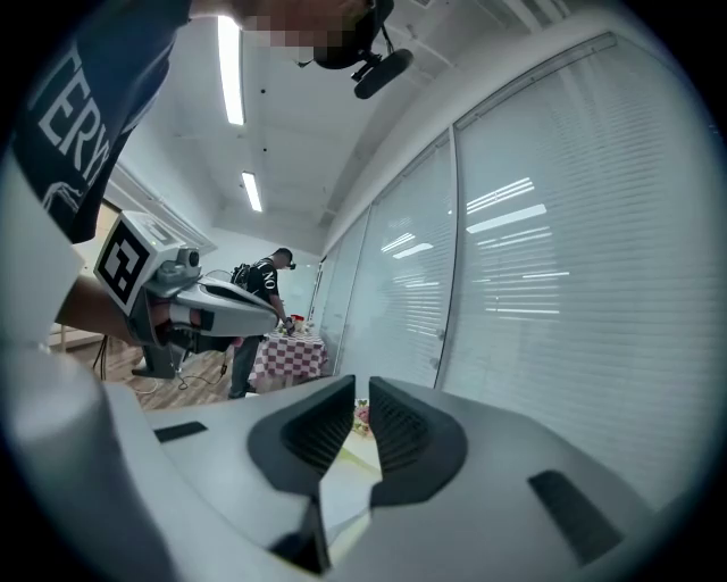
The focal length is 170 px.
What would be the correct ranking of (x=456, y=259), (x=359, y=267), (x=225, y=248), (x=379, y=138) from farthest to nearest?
(x=225, y=248) → (x=379, y=138) → (x=359, y=267) → (x=456, y=259)

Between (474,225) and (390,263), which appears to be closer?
(474,225)

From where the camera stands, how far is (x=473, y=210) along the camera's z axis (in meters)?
0.588

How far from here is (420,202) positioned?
3.069 ft

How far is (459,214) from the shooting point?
2.139 feet

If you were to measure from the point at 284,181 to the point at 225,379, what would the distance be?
3589mm

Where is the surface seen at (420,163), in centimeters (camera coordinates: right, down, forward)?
(40.5, -90.0, 103.2)

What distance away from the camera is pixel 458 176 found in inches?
27.00

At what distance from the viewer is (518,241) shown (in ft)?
1.334

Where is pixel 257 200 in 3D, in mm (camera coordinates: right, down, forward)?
(-2023, -1682, 2742)

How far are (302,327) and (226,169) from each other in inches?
141.19

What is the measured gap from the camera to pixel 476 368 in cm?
44.4

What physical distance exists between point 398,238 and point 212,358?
10.292ft

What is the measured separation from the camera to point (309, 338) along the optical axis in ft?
6.225

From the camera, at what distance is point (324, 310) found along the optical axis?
8.719 feet

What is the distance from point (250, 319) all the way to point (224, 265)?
194.19 inches

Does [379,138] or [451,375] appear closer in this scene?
[451,375]

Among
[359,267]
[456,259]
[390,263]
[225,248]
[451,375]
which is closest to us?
[451,375]

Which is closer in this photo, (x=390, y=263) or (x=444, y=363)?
(x=444, y=363)

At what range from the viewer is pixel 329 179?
9.164 ft

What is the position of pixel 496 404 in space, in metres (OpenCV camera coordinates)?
(0.365, 0.316, 0.348)

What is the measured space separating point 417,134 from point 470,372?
1636 mm

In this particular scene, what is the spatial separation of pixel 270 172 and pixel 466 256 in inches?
147.07
